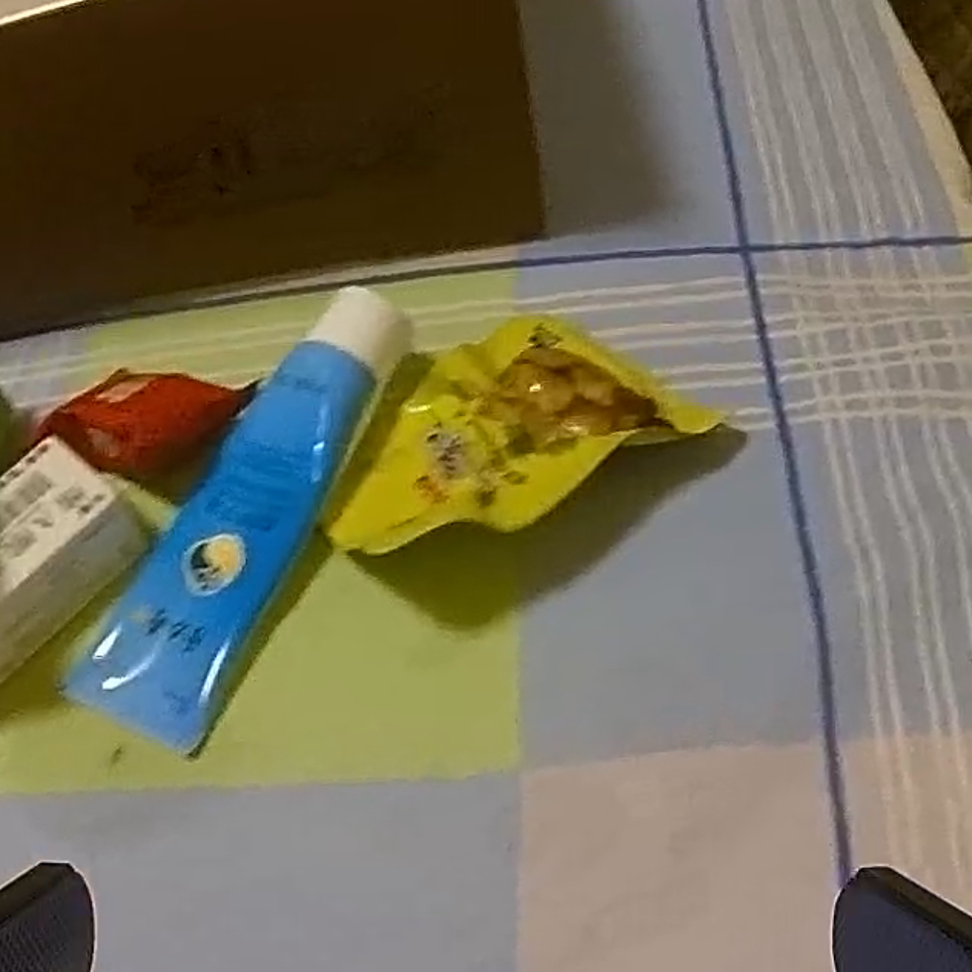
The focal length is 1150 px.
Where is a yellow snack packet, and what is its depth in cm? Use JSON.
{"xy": [512, 416], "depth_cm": 30.4}
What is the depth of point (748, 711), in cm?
27.0
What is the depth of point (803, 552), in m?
0.29
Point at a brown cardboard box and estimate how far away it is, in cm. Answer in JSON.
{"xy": [111, 42], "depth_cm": 28.1}
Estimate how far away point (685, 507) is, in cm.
30.3
